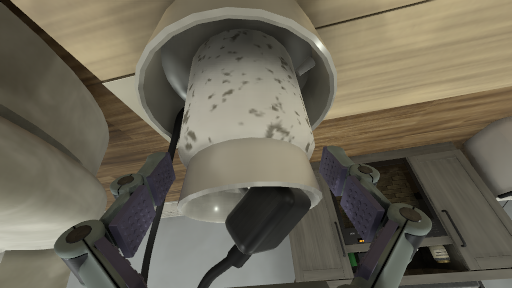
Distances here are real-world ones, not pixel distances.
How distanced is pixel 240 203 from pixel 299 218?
35mm

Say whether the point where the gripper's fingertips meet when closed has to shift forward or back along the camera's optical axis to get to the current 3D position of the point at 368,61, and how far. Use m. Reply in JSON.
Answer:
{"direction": "forward", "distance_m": 0.049}

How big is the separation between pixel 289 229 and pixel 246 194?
0.107 feet

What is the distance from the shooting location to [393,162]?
4.358 feet

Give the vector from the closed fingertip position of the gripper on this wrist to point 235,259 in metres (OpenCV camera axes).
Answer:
(-0.006, 0.050, -0.035)

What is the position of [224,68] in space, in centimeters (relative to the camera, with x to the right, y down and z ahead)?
(-1.9, -4.7, 11.8)

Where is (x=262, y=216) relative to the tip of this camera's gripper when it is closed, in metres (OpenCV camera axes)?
(0.009, 0.021, -0.049)

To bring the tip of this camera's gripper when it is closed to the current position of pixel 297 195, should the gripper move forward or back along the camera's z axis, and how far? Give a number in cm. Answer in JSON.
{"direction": "back", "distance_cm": 4.5}

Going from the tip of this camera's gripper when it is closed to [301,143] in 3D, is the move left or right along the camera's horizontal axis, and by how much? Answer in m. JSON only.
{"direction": "right", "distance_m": 0.032}

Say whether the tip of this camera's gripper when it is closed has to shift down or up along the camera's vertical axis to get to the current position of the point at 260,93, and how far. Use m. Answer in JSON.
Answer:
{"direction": "up", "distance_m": 0.041}

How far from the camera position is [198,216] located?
0.129 m

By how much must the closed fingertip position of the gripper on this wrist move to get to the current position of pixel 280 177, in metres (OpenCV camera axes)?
(0.017, 0.002, -0.053)

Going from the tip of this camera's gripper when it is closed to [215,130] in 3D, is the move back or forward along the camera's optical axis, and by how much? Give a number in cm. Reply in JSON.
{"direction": "back", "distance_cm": 4.0}

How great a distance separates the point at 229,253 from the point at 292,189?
5.3cm

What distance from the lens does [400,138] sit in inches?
49.01

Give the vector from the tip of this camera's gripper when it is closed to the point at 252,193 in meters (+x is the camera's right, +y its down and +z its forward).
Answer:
(0.004, 0.012, -0.042)

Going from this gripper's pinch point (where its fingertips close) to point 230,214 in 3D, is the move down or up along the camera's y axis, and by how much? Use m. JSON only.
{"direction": "down", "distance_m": 0.024}

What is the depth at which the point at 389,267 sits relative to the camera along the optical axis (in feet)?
0.218

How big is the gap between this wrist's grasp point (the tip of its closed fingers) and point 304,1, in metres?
0.124

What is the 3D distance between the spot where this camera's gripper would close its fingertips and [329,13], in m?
0.130
